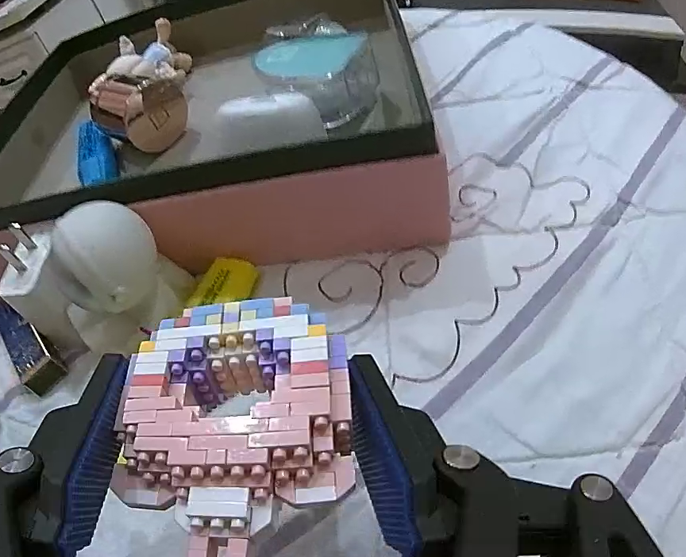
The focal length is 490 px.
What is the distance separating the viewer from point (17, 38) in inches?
34.27

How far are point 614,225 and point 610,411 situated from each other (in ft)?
0.268

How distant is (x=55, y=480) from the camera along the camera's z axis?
66 millimetres

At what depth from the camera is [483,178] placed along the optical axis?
0.218 metres

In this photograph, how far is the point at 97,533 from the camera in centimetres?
14.6

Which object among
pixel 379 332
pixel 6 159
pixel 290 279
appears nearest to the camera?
pixel 379 332

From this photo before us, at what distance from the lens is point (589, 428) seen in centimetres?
14.2

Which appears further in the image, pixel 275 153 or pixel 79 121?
pixel 79 121

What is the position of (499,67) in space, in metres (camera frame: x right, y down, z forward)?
(0.100, -0.122, 0.267)

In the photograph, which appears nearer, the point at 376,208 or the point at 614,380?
the point at 614,380

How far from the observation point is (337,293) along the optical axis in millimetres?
197

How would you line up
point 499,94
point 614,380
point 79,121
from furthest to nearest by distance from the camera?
point 79,121, point 499,94, point 614,380

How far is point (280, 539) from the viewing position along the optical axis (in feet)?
0.462

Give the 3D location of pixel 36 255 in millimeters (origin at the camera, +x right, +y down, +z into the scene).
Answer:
(-131, -8, 181)

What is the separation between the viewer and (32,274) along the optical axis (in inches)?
6.87

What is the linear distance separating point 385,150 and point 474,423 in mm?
97

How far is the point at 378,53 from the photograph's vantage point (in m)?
0.299

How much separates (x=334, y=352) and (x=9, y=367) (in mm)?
187

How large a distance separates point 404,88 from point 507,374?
0.176 m

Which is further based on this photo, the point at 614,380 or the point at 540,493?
the point at 614,380

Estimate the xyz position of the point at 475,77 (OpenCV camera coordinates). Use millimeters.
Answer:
(83, -115, 266)

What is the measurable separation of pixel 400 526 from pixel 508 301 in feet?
0.389

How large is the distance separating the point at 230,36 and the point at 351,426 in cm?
33.8
